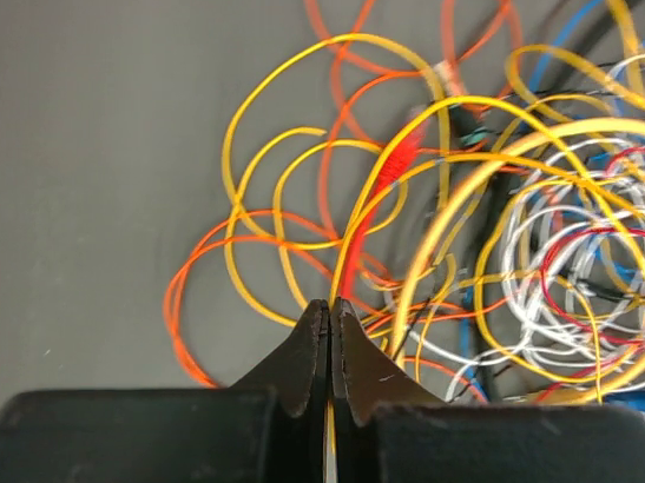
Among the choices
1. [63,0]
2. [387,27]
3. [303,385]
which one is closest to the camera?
[303,385]

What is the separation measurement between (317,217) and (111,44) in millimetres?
118

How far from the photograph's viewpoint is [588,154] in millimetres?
236

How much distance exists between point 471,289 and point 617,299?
0.298 ft

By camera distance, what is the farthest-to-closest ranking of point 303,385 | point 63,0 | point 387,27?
1. point 387,27
2. point 63,0
3. point 303,385

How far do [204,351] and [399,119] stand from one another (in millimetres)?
148

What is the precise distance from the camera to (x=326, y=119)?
0.728 feet

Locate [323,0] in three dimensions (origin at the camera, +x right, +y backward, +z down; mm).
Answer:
(1, -217, -113)

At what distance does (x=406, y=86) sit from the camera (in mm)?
228

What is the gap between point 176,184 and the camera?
21.1 cm

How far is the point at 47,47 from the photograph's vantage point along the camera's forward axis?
0.643 feet

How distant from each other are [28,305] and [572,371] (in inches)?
11.18

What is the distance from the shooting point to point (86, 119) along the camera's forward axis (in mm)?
201

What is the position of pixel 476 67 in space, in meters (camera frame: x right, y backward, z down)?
(0.079, -0.234, -0.088)

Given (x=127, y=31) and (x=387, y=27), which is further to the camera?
(x=387, y=27)

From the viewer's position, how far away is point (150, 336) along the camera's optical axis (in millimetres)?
216

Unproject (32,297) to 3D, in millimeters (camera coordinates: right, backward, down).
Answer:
(-129, -204, 25)

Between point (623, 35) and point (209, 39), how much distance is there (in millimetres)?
219

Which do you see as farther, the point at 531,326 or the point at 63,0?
the point at 531,326

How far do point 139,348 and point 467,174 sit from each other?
0.18m

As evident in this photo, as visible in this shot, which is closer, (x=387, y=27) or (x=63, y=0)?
(x=63, y=0)

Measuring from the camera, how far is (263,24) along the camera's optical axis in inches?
8.36

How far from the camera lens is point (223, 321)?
0.728 ft
